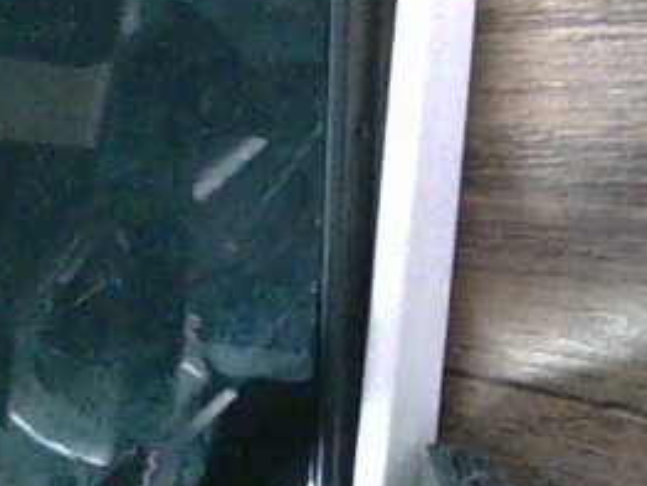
Seen from the camera, the surface at (x=433, y=252) lies at a depth of 0.091 m.
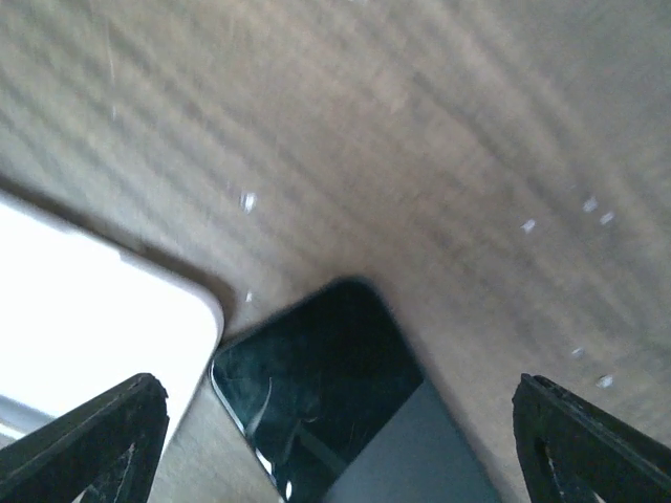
Seen from the camera, the surface at (x=37, y=294) lies at a depth of 0.147 m.
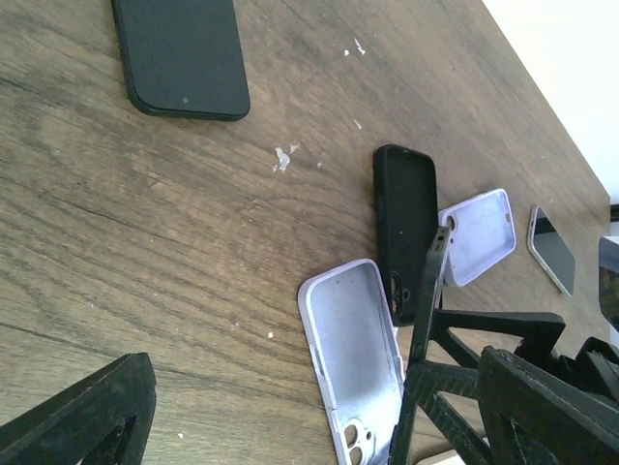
Seen from the camera, the surface at (x=183, y=269) lies at a depth of 0.207 m.
